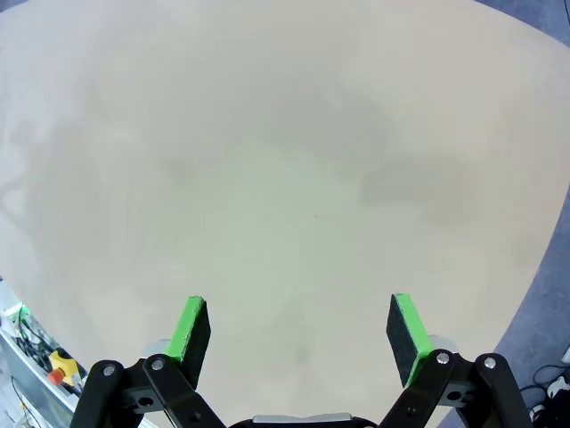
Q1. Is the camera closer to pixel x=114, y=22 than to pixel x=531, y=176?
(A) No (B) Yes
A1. A

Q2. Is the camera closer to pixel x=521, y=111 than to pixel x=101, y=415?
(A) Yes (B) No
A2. B

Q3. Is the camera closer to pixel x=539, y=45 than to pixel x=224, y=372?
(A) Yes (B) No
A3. A

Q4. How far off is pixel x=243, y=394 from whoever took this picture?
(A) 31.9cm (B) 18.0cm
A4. A

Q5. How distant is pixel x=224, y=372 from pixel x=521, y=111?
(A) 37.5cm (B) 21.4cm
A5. A

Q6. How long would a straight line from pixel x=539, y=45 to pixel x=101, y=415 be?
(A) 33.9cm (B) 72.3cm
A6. A

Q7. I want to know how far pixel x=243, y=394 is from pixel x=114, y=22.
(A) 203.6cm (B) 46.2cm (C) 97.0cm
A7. B

